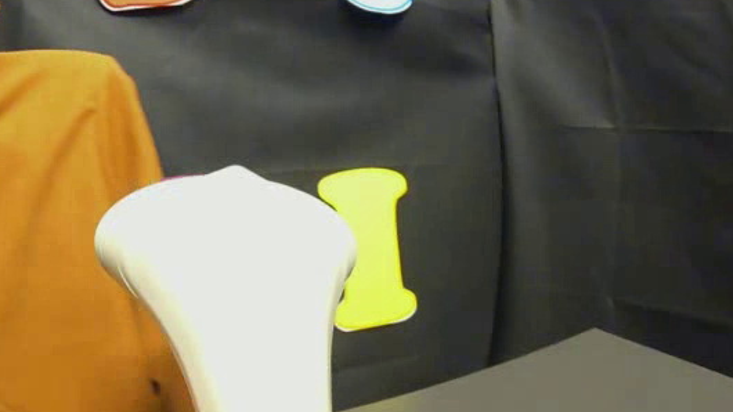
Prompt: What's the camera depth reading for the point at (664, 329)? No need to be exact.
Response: around 716 mm

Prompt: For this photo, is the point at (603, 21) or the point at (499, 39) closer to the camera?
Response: the point at (603, 21)

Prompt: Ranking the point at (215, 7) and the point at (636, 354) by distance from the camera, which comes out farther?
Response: the point at (215, 7)

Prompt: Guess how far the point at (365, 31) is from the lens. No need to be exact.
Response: around 804 mm

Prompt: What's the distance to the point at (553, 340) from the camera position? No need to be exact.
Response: around 925 mm

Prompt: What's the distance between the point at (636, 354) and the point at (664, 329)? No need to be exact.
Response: around 378 mm

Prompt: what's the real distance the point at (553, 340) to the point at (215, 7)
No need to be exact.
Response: around 1016 mm

